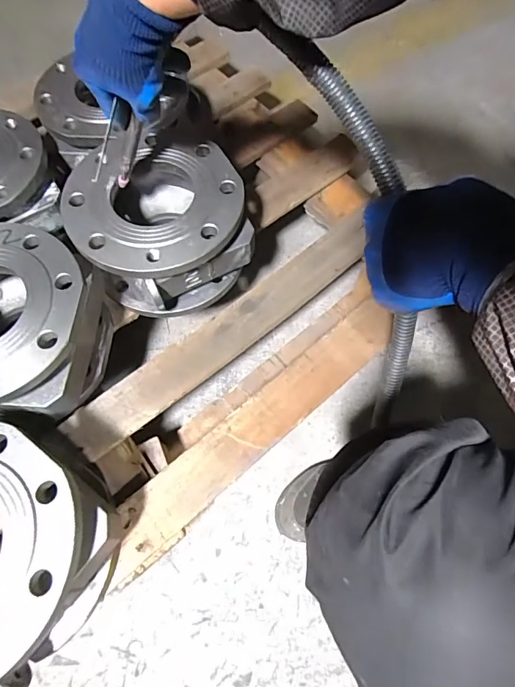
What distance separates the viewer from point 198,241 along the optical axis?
47.7 centimetres

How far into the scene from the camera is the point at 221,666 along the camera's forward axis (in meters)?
0.51

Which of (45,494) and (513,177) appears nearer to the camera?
(45,494)

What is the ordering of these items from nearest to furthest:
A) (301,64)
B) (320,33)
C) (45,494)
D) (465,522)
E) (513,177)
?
(465,522)
(320,33)
(301,64)
(45,494)
(513,177)

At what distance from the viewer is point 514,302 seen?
0.22 metres

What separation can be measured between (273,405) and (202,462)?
10.9cm

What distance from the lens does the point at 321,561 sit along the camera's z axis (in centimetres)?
21.7

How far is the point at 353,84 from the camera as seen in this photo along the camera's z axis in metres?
0.95

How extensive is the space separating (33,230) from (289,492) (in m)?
0.46

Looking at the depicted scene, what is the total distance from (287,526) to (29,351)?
1.242ft

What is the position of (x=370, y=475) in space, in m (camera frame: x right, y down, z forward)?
(0.059, 0.069, 0.220)

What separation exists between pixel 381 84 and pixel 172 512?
3.264ft

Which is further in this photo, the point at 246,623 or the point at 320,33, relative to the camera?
the point at 246,623

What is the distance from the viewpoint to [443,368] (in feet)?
2.22

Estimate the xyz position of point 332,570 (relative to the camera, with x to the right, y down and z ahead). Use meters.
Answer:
(0.036, 0.109, 0.202)

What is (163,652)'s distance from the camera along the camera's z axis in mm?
520

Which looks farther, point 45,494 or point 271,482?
point 271,482

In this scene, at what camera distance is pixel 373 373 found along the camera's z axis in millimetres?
670

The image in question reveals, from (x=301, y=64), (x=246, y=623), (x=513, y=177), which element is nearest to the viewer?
(x=301, y=64)

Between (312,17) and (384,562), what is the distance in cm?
30.5

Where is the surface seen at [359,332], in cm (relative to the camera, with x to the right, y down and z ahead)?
(13.5, -1.5, 56.1)

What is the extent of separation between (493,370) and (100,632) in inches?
22.13

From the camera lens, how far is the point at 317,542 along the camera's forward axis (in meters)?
0.23
